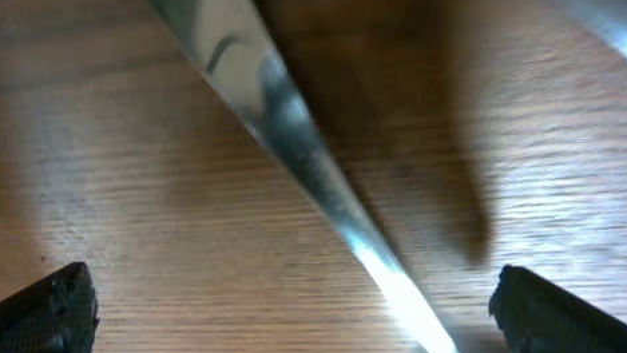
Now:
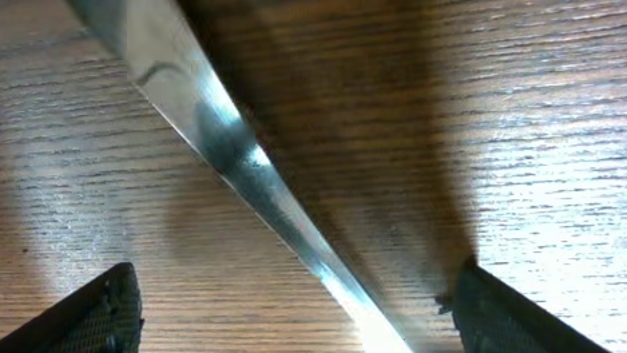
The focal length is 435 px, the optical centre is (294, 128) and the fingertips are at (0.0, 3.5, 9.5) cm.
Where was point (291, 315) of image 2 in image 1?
[286, 316]
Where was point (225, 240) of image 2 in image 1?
[227, 249]
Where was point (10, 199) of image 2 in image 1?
[30, 212]
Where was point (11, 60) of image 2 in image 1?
[39, 90]
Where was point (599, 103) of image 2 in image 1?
[552, 131]
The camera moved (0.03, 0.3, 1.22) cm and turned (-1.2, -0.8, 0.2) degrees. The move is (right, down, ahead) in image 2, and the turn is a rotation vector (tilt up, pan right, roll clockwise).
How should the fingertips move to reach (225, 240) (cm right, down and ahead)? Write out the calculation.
Match in image 1: (227, 249)
Lens distortion: small
Corrected for the turn = (227, 249) rotated by (1.2, 0.8, -0.2) degrees = (234, 239)
Parallax in x = 234 − 225 = 9 px, too small to triangulate
Depth by eye ≈ 10.0 cm
Right of the camera = (x − centre x) × depth / focal length = (225 − 294) × 10.0 / 435 = -1.6 cm
Down from the camera = (y − centre y) × depth / focal length = (240 − 128) × 10.0 / 435 = 2.6 cm
From the fingertips = (right, down, depth) − fingertips = (-1.6, 2.6, 10.0) − (0.0, 3.5, 9.5) = (-1.6, -0.9, 0.5) cm
Between the fingers? maybe
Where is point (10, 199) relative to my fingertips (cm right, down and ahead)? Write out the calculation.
Match in image 1: (30, 212)
Lens distortion: small
Corrected for the turn = (30, 212) rotated by (1.2, 0.8, -0.2) degrees = (39, 203)
Parallax in x = 39 − 10 = 29 px
Pixels from centre = 39 − 294 = -255 px
Depth = (focal length × move right − pixels from centre × move ahead) / parallax = (435 × 0.03 − (-255) × 1.22) / 29 = (13.05 − (-311.1)) / 29 = 324.15 / 29 = 11.2 cm
Right of the camera = (x − centre x) × depth / focal length = (10 − 294) × 11.2 / 435 = -7.3 cm
Down from the camera = (y − centre y) × depth / focal length = (199 − 128) × 11.2 / 435 = 1.8 cm
From the fingertips = (right, down, depth) − fingertips = (-7.3, 1.8, 11.2) − (0.0, 3.5, 9.5) = (-7.3, -1.7, 1.7) cm
Between the fingers? no
